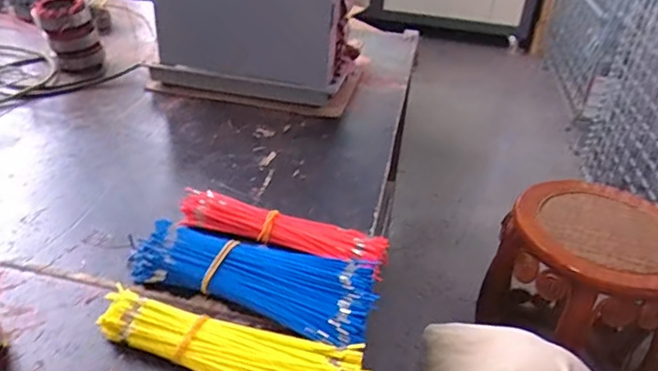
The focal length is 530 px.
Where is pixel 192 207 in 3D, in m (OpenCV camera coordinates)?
(-0.159, 0.025, 0.620)

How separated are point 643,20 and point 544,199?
0.65 meters

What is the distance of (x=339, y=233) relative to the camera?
59.6 centimetres

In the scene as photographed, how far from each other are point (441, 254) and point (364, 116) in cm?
64.6

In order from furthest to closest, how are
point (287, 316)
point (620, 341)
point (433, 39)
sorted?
point (433, 39) → point (620, 341) → point (287, 316)

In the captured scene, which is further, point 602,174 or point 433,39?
point 433,39

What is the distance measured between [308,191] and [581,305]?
53.1cm

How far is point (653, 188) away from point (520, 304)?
0.39 meters

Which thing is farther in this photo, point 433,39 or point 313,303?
point 433,39

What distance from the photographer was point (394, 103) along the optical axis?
0.94 m

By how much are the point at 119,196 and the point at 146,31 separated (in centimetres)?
52.6

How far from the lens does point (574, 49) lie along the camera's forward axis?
80.09 inches

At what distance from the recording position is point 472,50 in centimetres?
259.5

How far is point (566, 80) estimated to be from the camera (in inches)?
79.01

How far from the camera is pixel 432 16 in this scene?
274.5cm

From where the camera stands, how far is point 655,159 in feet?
3.83

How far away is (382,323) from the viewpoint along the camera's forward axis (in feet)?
3.98

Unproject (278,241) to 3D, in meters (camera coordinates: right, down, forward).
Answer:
(-0.056, 0.063, 0.597)

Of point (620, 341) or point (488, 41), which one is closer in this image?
point (620, 341)

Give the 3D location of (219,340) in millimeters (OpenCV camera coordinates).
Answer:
(-95, 134, 462)

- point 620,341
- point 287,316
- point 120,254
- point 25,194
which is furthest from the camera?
point 620,341

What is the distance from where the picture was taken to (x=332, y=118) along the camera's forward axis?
86.5cm

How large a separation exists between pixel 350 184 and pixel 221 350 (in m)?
0.33
